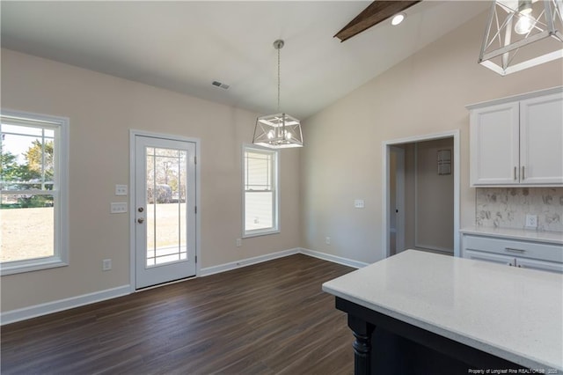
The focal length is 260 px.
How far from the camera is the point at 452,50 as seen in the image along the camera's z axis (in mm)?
3500

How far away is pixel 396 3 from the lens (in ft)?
9.05

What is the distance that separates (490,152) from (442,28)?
1.85 m

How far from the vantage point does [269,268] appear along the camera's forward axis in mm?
4492

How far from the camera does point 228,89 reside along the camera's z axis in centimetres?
400

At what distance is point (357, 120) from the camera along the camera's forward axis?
456 cm

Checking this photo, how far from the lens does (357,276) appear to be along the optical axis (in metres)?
1.39

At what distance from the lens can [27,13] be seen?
234cm

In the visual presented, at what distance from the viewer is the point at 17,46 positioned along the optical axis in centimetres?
263

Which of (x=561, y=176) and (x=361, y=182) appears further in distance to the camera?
(x=361, y=182)

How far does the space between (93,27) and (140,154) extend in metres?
1.49

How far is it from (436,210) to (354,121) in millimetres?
2390

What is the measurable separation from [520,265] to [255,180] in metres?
3.87

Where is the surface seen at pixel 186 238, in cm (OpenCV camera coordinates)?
(-147, 78, 396)

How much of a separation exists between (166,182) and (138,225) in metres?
0.70

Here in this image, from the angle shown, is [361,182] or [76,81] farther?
[361,182]

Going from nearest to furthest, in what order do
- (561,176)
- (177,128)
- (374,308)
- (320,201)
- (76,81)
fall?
(374,308)
(561,176)
(76,81)
(177,128)
(320,201)

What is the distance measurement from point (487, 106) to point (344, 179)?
2311mm

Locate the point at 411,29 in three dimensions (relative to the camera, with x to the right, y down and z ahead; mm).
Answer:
(1718, -2091, 3412)

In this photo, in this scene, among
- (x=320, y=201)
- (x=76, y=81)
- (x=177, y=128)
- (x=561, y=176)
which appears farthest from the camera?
(x=320, y=201)

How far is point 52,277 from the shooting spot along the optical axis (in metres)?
2.89

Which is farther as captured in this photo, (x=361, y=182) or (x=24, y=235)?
(x=361, y=182)

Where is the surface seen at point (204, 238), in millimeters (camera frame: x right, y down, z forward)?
(-1237, 827, 4141)
